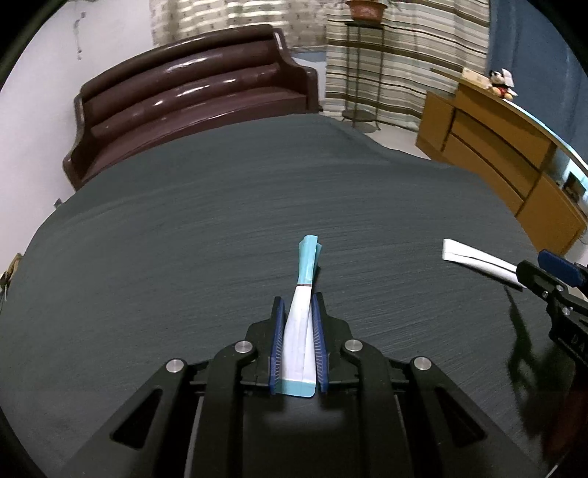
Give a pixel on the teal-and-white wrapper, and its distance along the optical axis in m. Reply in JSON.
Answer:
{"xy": [301, 324], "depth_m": 0.107}

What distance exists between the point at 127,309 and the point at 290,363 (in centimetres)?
12.8

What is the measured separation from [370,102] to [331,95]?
1.246 feet

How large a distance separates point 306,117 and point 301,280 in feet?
1.166

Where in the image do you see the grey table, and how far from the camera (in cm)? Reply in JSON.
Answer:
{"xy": [183, 239], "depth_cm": 16.9}

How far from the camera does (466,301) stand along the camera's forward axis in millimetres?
125

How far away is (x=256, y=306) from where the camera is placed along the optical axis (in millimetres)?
132

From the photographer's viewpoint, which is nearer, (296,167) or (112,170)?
(296,167)

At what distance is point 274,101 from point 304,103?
0.222 meters

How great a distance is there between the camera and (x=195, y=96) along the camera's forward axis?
4.224 ft

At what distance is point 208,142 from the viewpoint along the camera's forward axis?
0.306m

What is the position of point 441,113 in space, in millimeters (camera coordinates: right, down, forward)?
(932, -871, 1045)

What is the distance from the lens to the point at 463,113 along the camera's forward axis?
870 millimetres

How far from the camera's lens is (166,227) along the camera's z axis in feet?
0.588

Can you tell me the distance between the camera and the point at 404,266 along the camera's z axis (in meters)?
0.147

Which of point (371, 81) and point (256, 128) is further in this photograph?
point (371, 81)

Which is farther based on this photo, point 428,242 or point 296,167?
point 296,167

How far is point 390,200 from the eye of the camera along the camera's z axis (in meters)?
0.191

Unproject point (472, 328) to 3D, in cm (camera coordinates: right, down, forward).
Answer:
(11.9, 5.5, 11.2)
